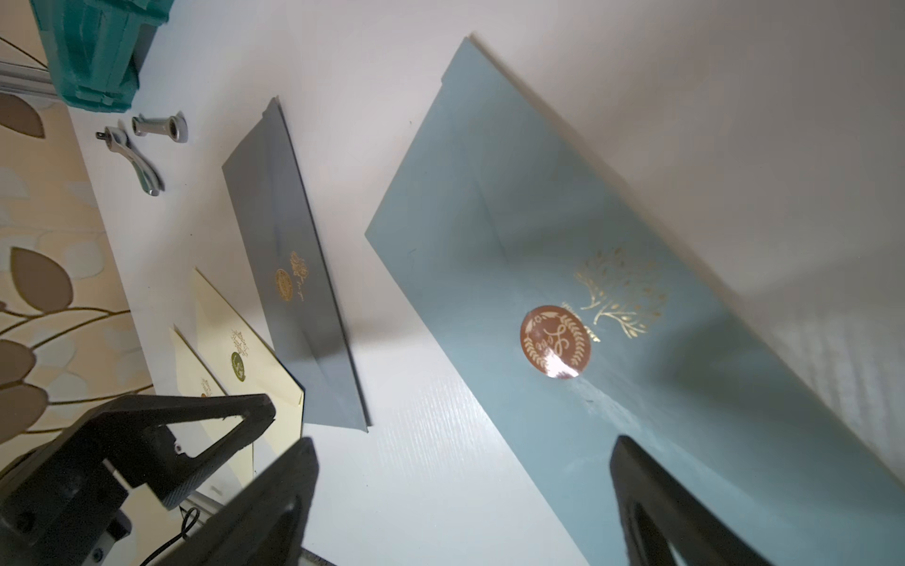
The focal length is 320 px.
Hey, how wide's the round copper sticker? Round it.
=> Just about 3 cm.
How far is the round copper sticker from where the picture was taken? Round it.
=> The round copper sticker sits about 14 cm away.
